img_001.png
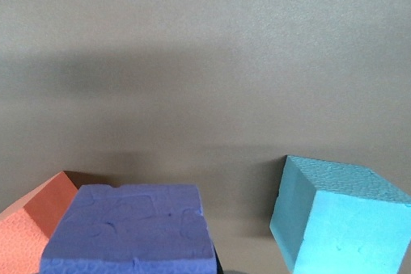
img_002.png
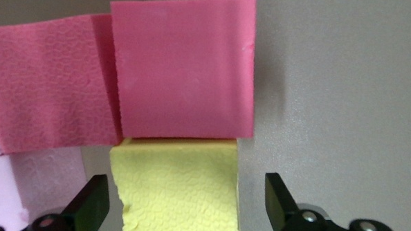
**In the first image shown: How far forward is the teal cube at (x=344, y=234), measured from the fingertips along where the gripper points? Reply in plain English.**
It's 12 mm.

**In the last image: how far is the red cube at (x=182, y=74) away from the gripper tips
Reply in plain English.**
I estimate 80 mm.

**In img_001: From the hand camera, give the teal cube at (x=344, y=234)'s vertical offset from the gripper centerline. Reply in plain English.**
Offset is 3 mm up.

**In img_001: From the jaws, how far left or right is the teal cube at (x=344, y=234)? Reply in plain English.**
116 mm right to line up with the teal cube at (x=344, y=234).

